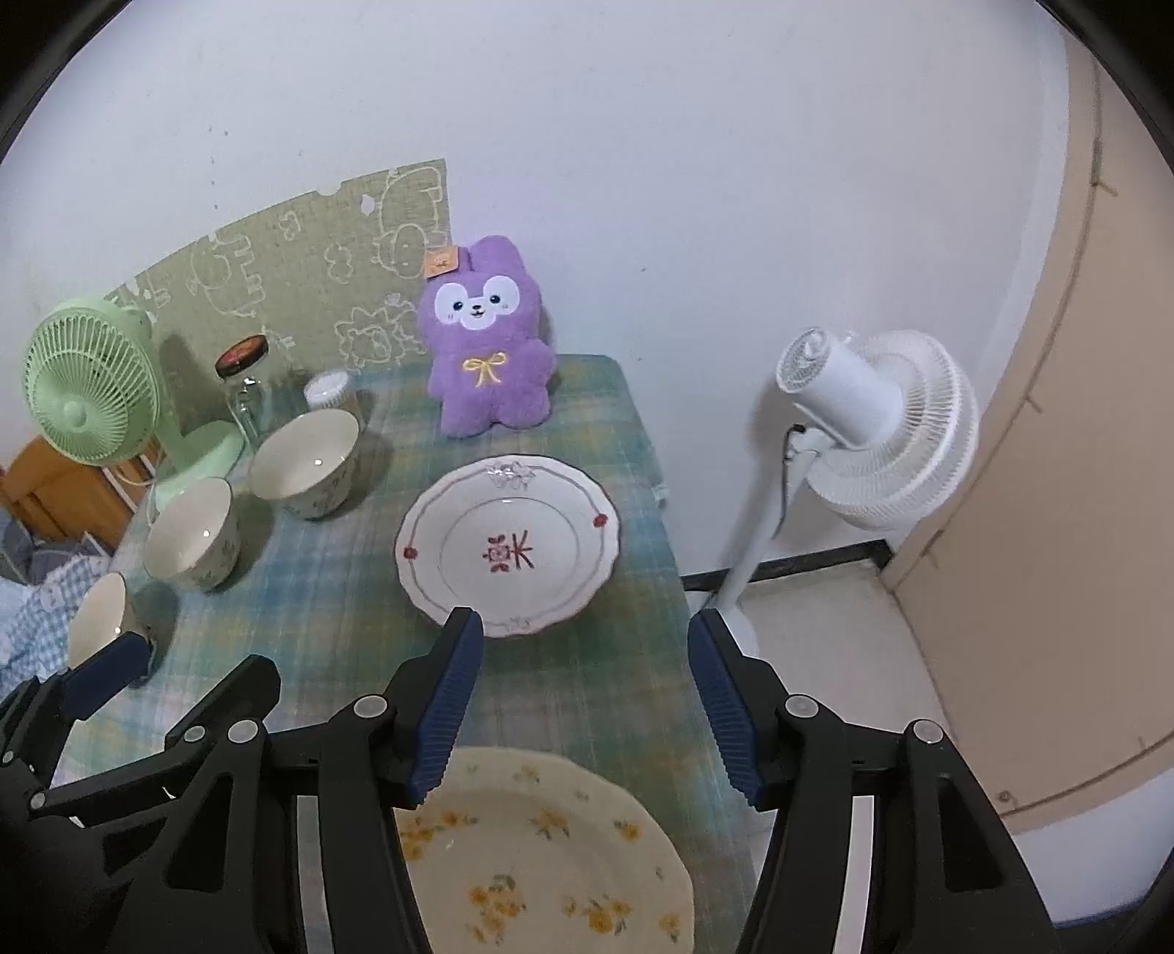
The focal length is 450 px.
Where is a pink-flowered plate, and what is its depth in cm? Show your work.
Location: (515, 538)
Opposite edges: (396, 556), (618, 535)
Span in pixels = sqrt((618 - 396)^2 + (556 - 535)^2) = 223 px
Real span ≈ 17.2 cm
Distance = focal length * real span / span in pixels = 450 * 17.2 / 223 = 34.7 cm
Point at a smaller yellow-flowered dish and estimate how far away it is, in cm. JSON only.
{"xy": [527, 853], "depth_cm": 19.6}
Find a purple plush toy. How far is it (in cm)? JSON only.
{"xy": [478, 312], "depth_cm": 42.1}
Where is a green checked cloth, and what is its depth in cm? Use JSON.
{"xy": [601, 690], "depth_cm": 28.9}
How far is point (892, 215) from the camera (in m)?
0.439
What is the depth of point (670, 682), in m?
0.291
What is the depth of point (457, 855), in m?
0.196
